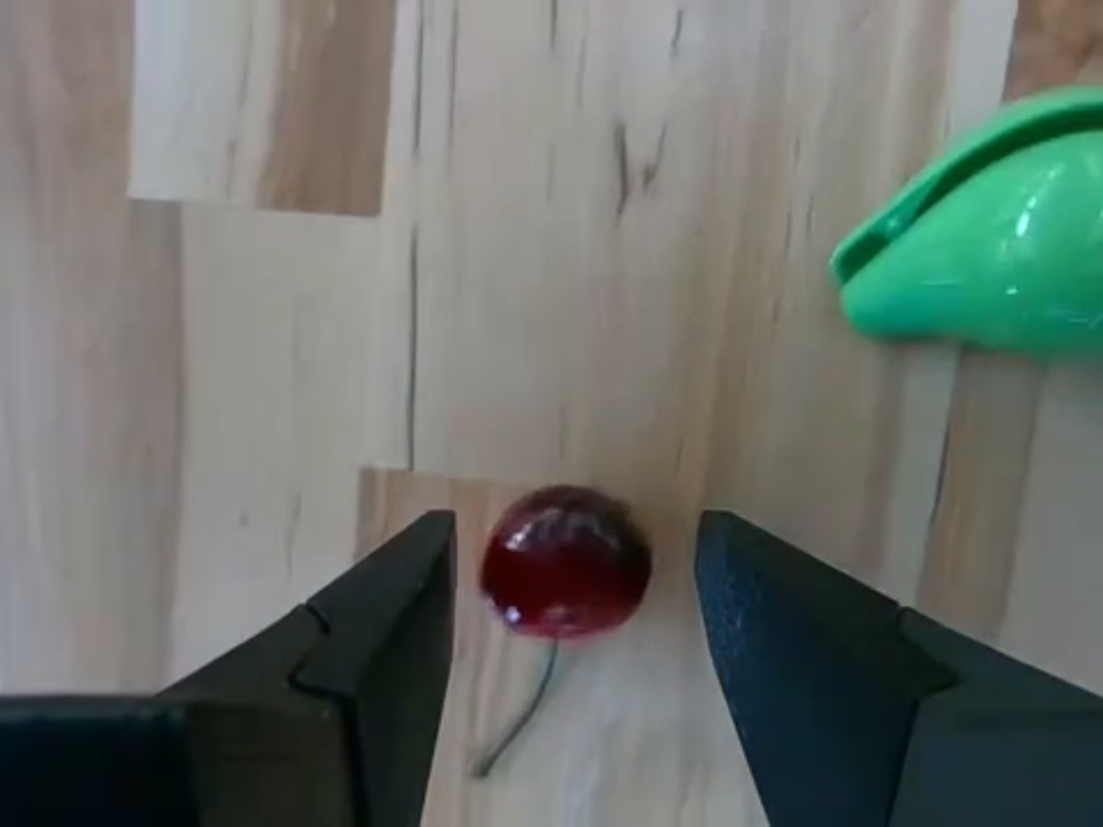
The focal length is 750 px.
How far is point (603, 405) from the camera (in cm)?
11.9
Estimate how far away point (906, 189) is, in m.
0.10
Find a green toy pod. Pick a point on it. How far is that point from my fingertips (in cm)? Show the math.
Where the fingertips would meet: at (591, 551), depth ~ 11.0 cm
Green toy pod: at (1060, 244), depth ~ 8.6 cm
Forward = object depth - fingertip depth = 8.6 - 11.0 = -2.4 cm
Right of the fingertips ~ 5.3 cm
Down from the fingertips ~ -4.0 cm
Total distance = sqrt(forward**2 + right**2 + down**2) = sqrt((-2.4)**2 + 5.3**2 + (-4.0)**2) = 7.1 cm
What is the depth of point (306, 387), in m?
0.12
